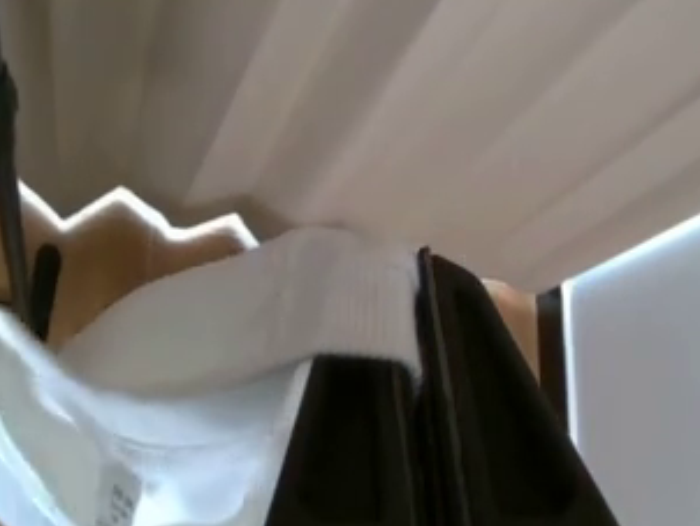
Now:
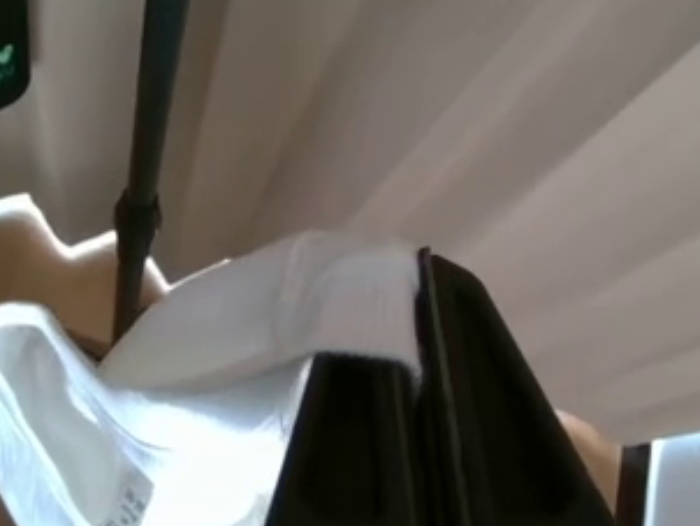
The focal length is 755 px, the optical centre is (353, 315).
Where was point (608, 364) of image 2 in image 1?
[506, 212]
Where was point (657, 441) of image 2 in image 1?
[567, 281]
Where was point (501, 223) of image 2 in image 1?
[374, 76]
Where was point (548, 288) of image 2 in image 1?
[433, 140]
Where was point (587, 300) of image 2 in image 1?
[472, 144]
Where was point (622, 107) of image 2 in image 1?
out of view
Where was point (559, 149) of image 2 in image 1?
out of view
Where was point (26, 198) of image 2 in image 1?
out of view
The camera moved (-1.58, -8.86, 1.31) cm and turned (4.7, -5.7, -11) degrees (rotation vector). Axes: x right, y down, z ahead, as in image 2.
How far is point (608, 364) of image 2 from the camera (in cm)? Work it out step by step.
Match in image 1: (506, 212)
Lens distortion: small
Corrected for the turn = (506, 212) rotated by (-4.7, 5.7, 11) degrees = (596, 311)
Disparity in y = 311 - 364 = -53 px
Pixels from centre = 311 - 315 = -4 px
Depth = (focal length × move down - pixels from centre × move ahead) / disparity = (755 × (-8.86) - (-4) × 1.31) / (-53) = (-6689.3 - (-5.24)) / (-53) = -6684.06 / (-53) = 126.1 cm
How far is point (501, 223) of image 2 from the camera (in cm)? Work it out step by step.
Match in image 1: (374, 76)
Lens distortion: small
Corrected for the turn = (374, 76) rotated by (-4.7, 5.7, 11) degrees = (487, 155)
Disparity in y = 155 - 223 = -68 px
Pixels from centre = 155 - 315 = -160 px
Depth = (focal length × move down - pixels from centre × move ahead) / disparity = (755 × (-8.86) - (-160) × 1.31) / (-68) = (-6689.3 - (-209.6)) / (-68) = -6479.7 / (-68) = 95.3 cm
